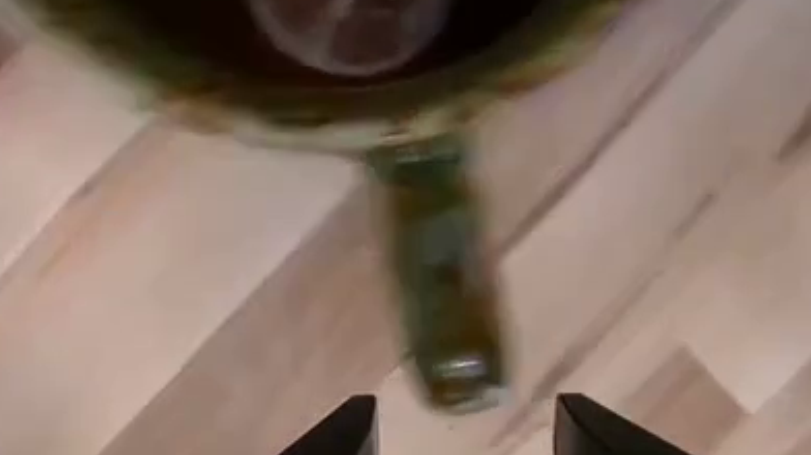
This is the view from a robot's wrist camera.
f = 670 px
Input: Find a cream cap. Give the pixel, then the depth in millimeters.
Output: I can't see the cream cap here.
Input: I need to line up with the brown mug at column 338, row 9. How far sideways (millimeters)? Reply in plain English.
Output: Roughly 31 millimetres left for the brown mug at column 338, row 9.
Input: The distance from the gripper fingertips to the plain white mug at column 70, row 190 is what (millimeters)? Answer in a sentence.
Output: I can't spot any plain white mug.
